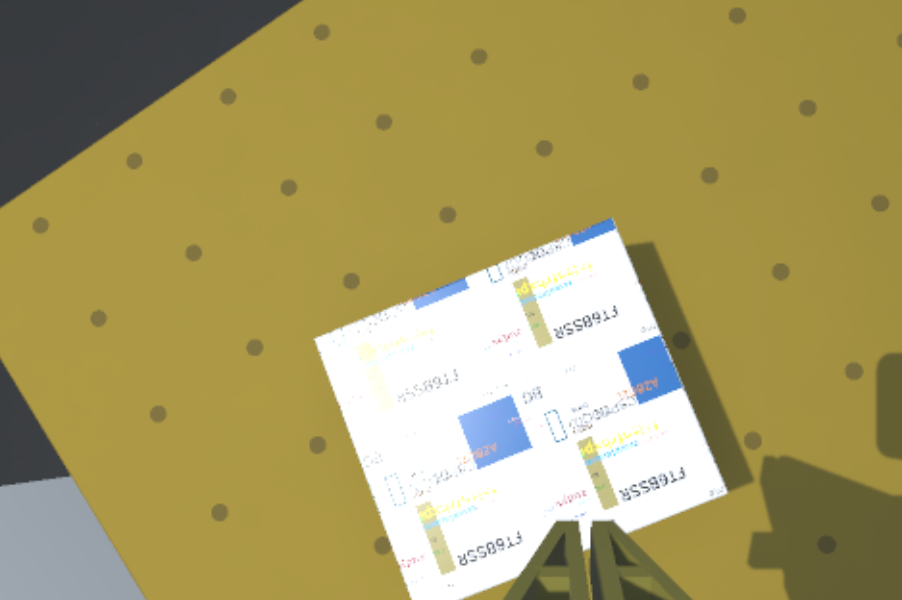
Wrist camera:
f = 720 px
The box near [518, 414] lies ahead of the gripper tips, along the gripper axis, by 155 millimetres.
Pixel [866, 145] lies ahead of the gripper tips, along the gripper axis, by 251 millimetres.
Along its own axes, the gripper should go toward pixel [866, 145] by 154 millimetres right and 65 millimetres up.
